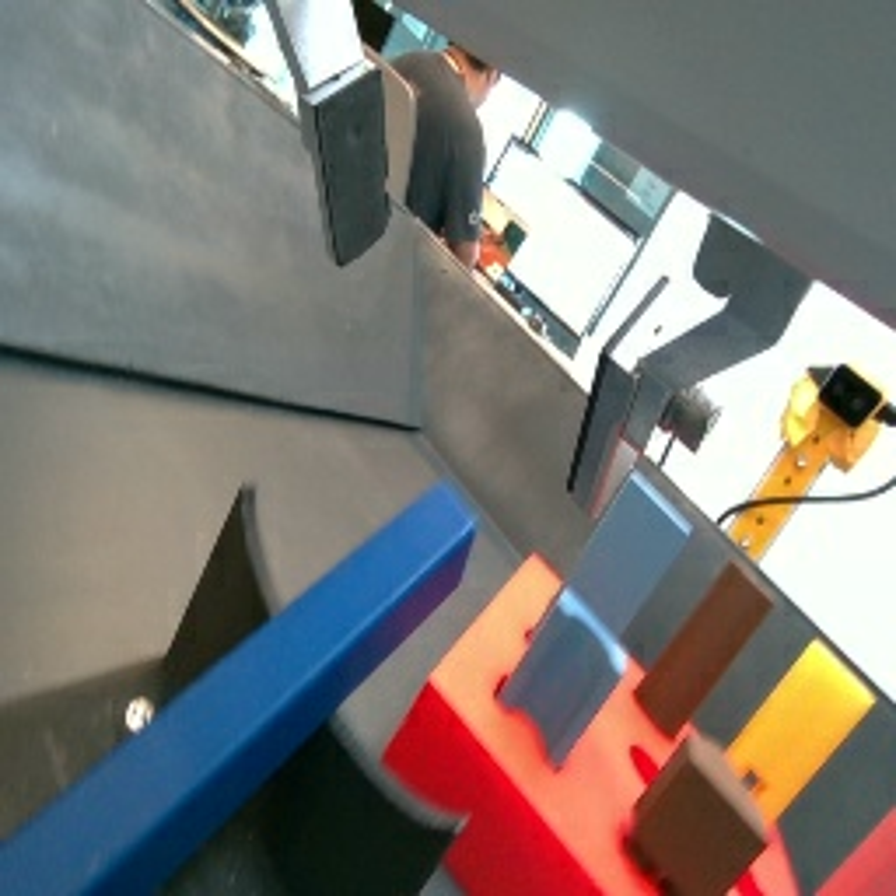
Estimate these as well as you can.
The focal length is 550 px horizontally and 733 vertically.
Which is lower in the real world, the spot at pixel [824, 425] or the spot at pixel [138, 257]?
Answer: The spot at pixel [138, 257].
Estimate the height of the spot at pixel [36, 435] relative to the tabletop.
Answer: 0.0 cm.
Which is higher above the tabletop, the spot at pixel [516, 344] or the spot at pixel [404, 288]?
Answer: The spot at pixel [516, 344].
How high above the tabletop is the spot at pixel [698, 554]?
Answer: 10.6 cm.
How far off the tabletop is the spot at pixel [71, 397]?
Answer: 0.0 cm.
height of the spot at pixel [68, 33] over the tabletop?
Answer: 11.4 cm.
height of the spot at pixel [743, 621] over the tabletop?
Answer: 12.3 cm.
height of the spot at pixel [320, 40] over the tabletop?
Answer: 18.9 cm.
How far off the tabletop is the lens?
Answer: 18.5 cm.
